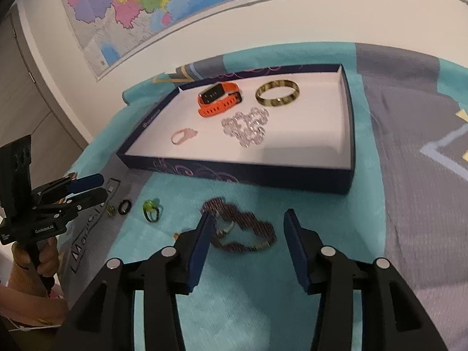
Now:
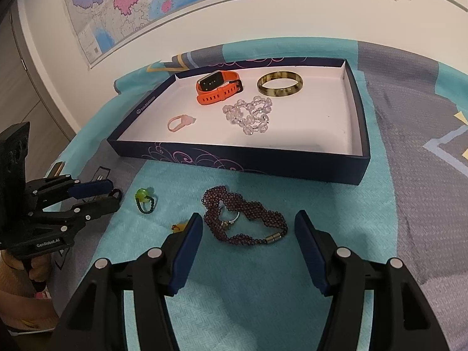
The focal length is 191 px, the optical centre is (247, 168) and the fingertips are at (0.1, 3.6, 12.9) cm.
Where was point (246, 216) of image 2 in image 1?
[240, 226]
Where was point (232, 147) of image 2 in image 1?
[227, 162]
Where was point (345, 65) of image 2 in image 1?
[341, 70]
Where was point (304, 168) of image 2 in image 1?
[292, 180]
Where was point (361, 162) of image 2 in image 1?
[347, 173]
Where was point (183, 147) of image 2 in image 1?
[184, 162]
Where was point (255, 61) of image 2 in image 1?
[253, 71]
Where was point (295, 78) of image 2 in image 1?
[292, 86]
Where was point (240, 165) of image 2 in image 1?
[235, 177]
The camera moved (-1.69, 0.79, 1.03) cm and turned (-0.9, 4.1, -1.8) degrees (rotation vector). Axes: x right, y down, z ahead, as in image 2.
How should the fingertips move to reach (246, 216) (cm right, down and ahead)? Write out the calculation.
Match in image 1: (240, 226)
Lens distortion: small
With the camera's turn undone = (240, 226) rotated by (0.9, -4.1, 1.8) degrees = (225, 223)
Parallax in x = 225 - 246 = -21 px
Pixels from centre = 225 - 247 = -22 px
Depth = (focal length × move right - pixels from centre × move ahead) / parallax = (191 × (-1.69) - (-22) × 1.03) / (-21) = (-322.79 - (-22.66)) / (-21) = -300.13 / (-21) = 14.3 cm
Right of the camera = (x - centre x) × depth / focal length = (246 - 247) × 14.3 / 191 = -0.1 cm
Down from the camera = (y - centre y) × depth / focal length = (216 - 168) × 14.3 / 191 = 3.6 cm
Offset = (right, down, depth) - fingertips = (-0.1, 3.6, 14.3) - (0.1, 3.6, 12.9) = (-0.2, 0.0, 1.4) cm
If I closed now, would that point be between the fingertips? maybe
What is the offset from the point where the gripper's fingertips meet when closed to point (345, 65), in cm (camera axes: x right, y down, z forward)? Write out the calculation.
Match in image 1: (341, 70)
Lens distortion: too large to triangulate
Depth ≈ 20.9 cm
Right of the camera ≈ 13.4 cm
Down from the camera ≈ -14.1 cm
Offset = (right, down, depth) - fingertips = (13.4, -14.1, 20.9) - (0.1, 3.6, 12.9) = (13.3, -17.7, 8.0) cm
If I closed now, would that point be between the fingertips? no
